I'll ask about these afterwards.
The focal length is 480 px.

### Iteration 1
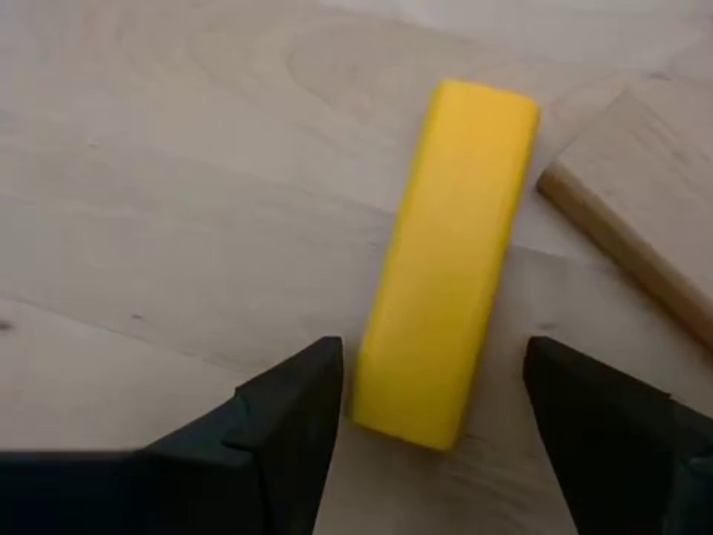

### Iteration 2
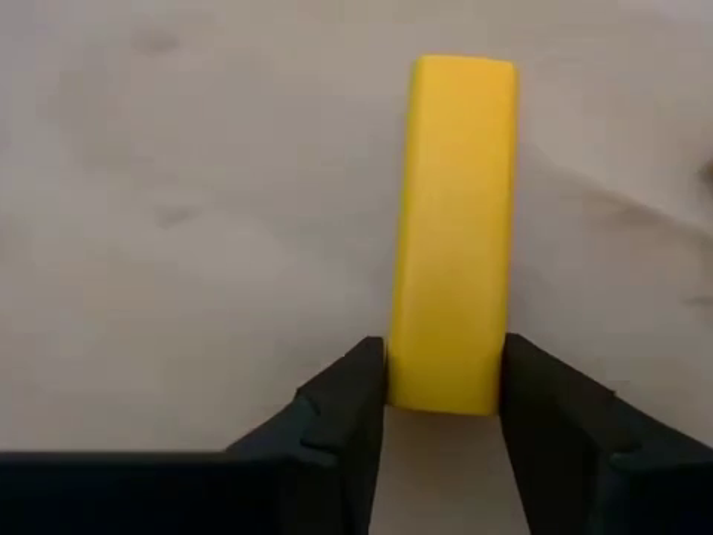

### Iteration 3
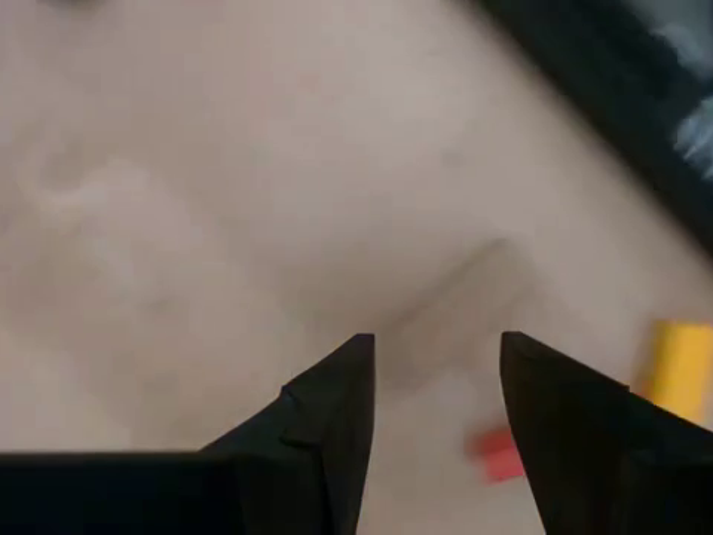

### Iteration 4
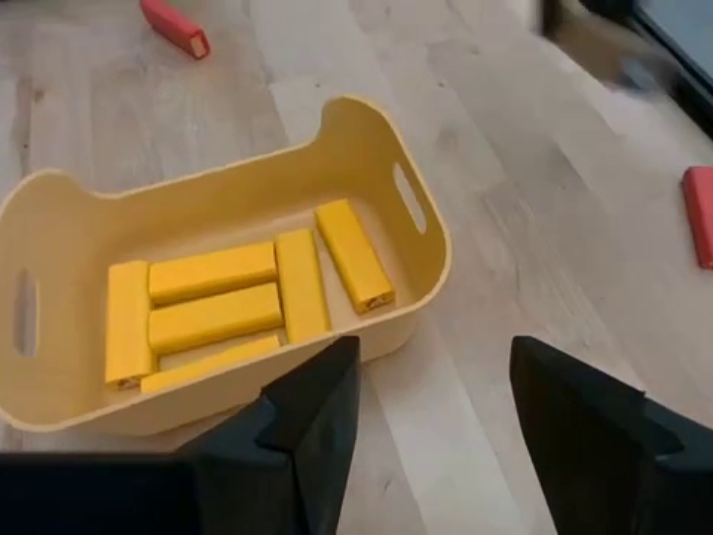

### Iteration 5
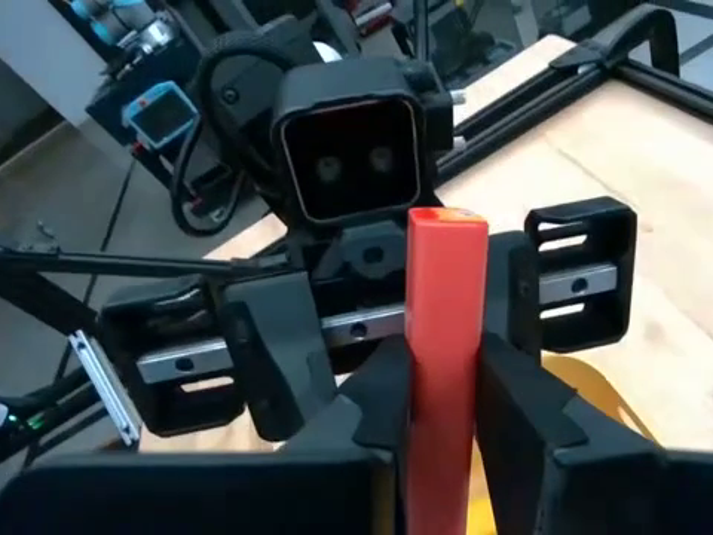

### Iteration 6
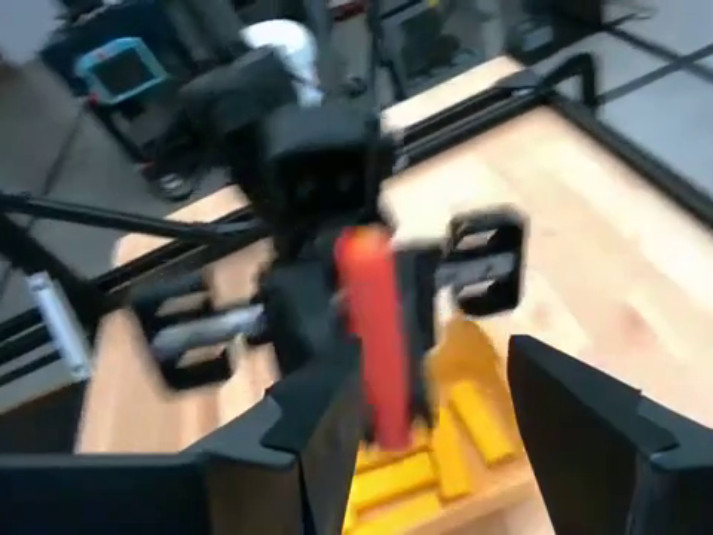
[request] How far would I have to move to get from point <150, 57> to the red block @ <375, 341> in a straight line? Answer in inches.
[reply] Roughly 100.6 inches in a straight line.
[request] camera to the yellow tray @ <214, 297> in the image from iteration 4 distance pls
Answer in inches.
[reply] Approximately 11.1 inches.
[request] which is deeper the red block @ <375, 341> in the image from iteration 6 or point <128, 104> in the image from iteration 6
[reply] It's point <128, 104> in the image from iteration 6.
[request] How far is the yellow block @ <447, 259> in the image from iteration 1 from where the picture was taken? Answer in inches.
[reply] Estimated at 3.7 inches.
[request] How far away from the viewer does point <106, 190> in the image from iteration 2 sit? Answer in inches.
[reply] Approximately 5.5 inches.
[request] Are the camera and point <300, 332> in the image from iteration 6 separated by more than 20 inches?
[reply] no
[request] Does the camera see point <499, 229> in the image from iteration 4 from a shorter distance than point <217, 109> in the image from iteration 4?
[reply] yes
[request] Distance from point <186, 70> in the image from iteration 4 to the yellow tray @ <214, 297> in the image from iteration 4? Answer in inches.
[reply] approx 9.2 inches
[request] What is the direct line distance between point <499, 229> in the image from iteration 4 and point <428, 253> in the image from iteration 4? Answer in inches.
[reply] 3.6 inches or so.
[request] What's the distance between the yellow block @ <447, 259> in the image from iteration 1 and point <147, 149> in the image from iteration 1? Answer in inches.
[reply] Around 3.2 inches, point to point.
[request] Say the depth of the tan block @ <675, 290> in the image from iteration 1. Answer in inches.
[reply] Depth: 3.5 inches.
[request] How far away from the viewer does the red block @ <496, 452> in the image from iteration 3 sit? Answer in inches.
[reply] Its depth is about 8.5 inches.
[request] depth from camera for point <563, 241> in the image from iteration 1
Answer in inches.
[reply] About 4.0 inches from the camera.
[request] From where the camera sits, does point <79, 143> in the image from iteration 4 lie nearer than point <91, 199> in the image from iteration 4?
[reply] no
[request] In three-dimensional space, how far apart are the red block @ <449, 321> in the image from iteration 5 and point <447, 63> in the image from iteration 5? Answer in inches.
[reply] The distance is about 91.0 inches.
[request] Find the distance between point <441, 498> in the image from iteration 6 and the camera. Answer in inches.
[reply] It's roughly 14.4 inches from the lens.
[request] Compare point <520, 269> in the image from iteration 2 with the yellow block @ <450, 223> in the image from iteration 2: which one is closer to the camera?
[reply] The yellow block @ <450, 223> in the image from iteration 2 is closer.
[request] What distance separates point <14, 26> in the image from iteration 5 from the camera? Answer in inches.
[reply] Looks like 171.0 inches.
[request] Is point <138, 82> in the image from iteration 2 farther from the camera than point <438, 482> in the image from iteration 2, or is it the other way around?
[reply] Point <138, 82> in the image from iteration 2, by depth.
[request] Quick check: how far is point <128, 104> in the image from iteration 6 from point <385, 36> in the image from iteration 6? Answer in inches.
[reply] I'd say 51.6 inches.
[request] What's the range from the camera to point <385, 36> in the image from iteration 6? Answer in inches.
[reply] Depth: 83.8 inches.
